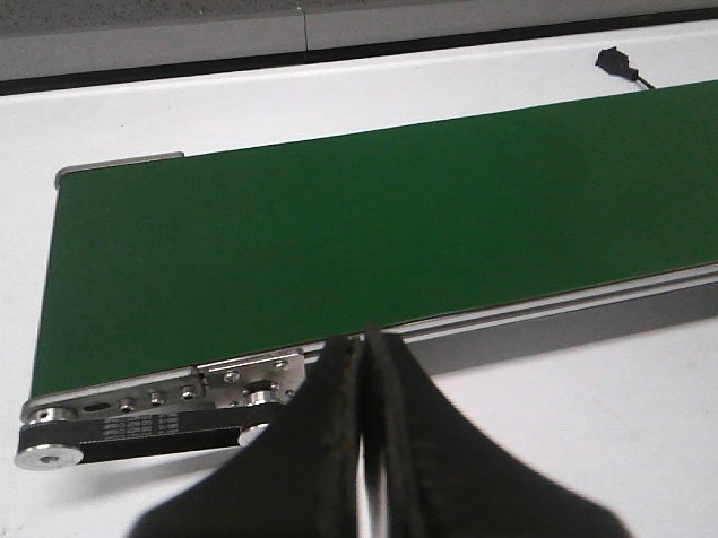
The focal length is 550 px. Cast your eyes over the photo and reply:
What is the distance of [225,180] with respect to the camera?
13.64 inches

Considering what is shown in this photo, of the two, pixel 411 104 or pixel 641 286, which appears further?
pixel 411 104

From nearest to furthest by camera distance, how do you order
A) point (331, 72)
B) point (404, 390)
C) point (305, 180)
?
point (404, 390)
point (305, 180)
point (331, 72)

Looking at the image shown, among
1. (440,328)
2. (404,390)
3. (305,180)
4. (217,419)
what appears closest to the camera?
(404,390)

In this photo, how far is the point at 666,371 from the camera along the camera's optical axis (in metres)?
0.352

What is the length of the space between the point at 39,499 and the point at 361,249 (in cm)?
21.9

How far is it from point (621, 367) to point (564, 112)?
6.93 inches

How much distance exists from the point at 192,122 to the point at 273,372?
0.283 meters

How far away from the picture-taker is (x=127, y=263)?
309 millimetres

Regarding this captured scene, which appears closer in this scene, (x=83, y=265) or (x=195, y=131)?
(x=83, y=265)

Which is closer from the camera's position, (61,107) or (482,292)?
(482,292)

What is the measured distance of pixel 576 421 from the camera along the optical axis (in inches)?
13.11

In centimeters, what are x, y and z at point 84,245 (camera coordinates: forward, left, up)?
(31.5, 15.5, 1.3)

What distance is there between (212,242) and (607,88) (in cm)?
40.5

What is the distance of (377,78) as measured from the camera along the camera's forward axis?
20.50 inches

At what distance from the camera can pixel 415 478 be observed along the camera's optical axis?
0.068 metres

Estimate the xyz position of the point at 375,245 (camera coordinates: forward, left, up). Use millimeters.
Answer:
(318, -10, 13)

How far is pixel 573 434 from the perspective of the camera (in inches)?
12.94

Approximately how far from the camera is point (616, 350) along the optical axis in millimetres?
360

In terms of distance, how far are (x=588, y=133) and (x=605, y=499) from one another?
0.227 meters

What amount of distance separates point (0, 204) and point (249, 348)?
273 millimetres

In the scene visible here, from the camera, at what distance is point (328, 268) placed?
1.013 feet

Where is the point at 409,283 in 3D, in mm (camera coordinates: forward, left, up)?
(304, -28, -8)
